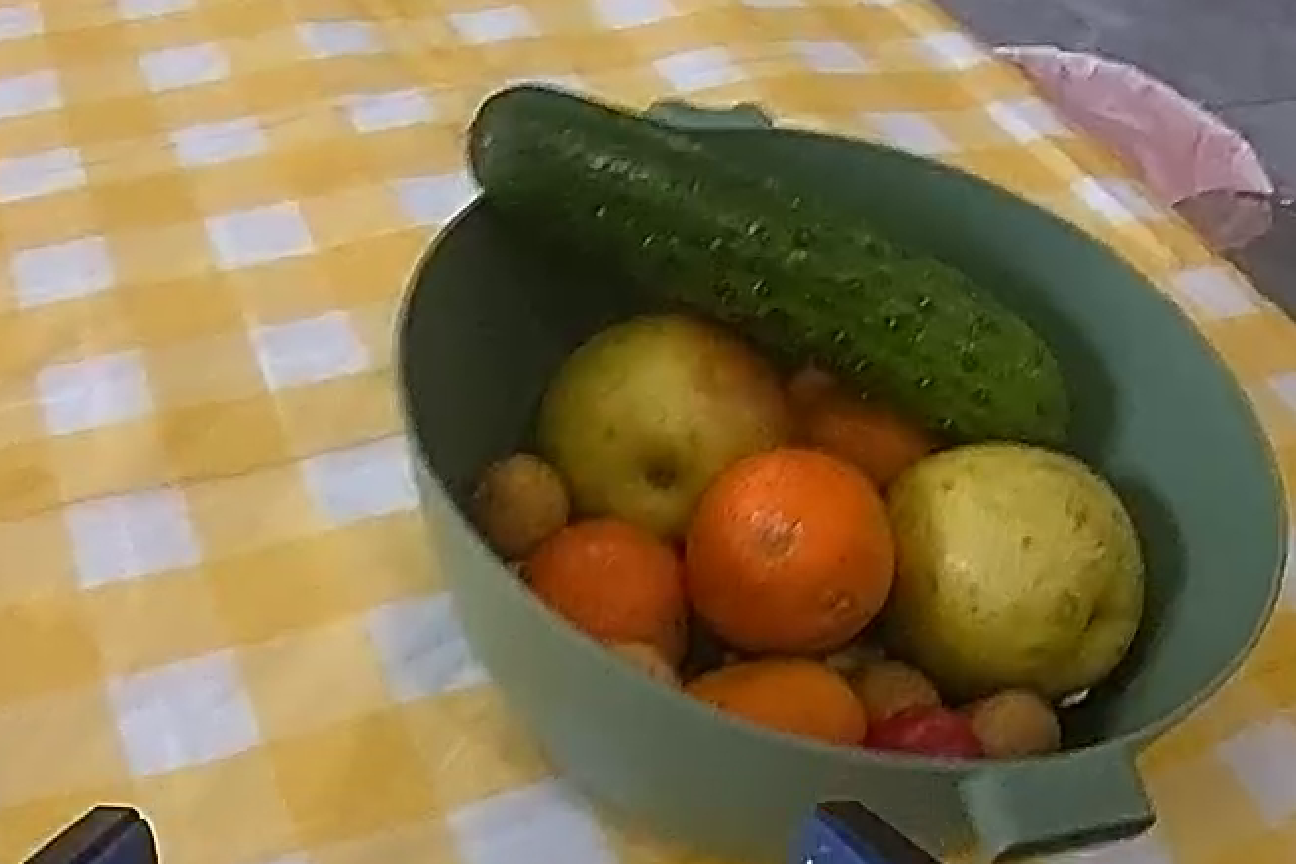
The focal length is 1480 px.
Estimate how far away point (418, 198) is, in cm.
45.9
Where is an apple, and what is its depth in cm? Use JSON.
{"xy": [649, 406], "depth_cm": 31.8}
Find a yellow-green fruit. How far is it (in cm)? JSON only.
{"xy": [1023, 584], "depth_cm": 28.9}
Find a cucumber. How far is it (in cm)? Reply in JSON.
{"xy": [649, 200], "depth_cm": 30.6}
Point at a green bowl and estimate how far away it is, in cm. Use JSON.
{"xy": [495, 309], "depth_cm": 32.9}
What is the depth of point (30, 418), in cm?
37.9
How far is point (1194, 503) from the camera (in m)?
0.308
